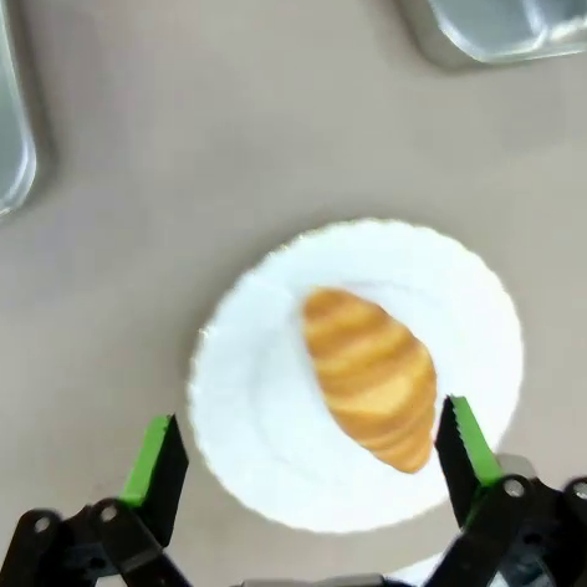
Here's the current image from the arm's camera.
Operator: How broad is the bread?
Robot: 6.8 cm
